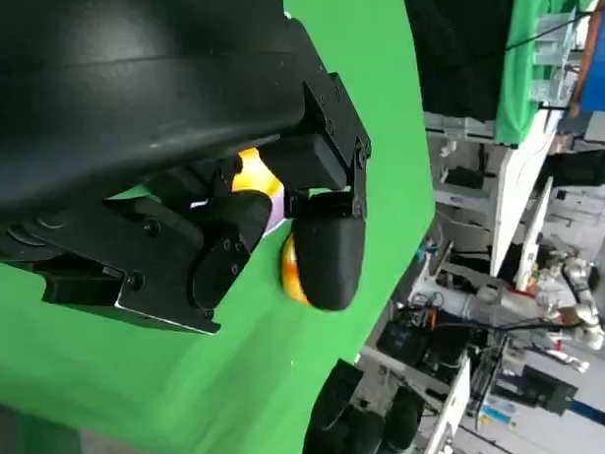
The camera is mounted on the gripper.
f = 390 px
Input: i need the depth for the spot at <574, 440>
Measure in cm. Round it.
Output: 258
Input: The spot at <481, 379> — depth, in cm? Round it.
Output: 259
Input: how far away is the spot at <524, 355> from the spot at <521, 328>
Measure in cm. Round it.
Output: 50
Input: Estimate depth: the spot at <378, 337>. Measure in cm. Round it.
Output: 255
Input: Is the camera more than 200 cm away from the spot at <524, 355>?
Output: yes
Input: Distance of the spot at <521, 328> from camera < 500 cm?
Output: yes
